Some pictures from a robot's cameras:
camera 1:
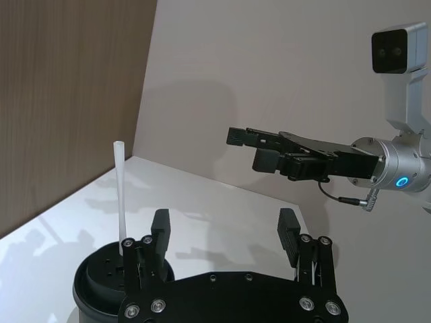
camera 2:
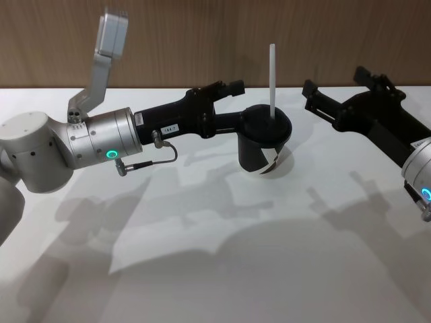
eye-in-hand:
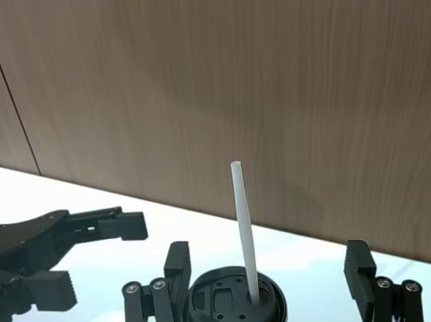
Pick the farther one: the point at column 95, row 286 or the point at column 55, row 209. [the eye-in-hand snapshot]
The point at column 55, row 209.
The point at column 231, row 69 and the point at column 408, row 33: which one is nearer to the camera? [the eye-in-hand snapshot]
The point at column 408, row 33.
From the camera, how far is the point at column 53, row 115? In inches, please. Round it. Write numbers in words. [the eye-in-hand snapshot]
Twenty-five inches.
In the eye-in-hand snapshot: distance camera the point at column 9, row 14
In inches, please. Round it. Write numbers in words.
Twenty-two inches.
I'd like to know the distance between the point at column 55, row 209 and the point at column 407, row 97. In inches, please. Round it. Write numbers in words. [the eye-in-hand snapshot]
Twenty-two inches.
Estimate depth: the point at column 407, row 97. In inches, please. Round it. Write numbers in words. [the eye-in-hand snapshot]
Fifteen inches.
